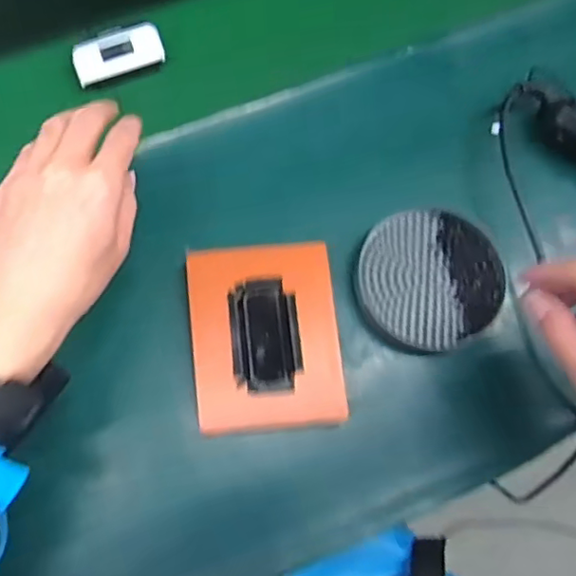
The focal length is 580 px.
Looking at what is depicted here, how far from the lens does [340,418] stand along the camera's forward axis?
0.425 m

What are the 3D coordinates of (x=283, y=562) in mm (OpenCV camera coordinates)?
(-4, 212, 436)

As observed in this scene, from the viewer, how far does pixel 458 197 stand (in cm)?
53.1

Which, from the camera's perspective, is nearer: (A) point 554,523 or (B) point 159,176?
(B) point 159,176

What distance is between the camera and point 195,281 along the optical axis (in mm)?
437

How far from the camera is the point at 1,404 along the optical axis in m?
0.289

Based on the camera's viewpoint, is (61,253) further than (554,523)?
No

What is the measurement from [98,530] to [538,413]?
1.174 feet

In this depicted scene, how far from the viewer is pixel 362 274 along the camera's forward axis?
466 millimetres

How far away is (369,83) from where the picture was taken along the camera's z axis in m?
0.506

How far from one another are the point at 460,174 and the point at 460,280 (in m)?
0.114

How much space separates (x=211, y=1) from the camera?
0.672 m

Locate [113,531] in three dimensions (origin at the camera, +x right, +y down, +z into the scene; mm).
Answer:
(-136, 191, 429)

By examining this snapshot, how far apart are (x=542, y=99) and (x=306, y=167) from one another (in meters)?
0.205

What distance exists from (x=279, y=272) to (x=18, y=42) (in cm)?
46.4

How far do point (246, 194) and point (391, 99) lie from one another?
0.490ft

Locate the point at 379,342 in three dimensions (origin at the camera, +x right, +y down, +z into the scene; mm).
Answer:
(71, 44, 467)

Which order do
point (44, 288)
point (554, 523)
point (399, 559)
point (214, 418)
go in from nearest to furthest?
1. point (44, 288)
2. point (214, 418)
3. point (399, 559)
4. point (554, 523)

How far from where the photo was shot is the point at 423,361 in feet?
1.572

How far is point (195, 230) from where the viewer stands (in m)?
0.465

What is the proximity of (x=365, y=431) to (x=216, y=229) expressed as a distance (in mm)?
199

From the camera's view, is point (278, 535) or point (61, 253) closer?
point (61, 253)

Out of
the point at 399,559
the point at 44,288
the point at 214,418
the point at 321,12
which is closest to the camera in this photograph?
the point at 44,288
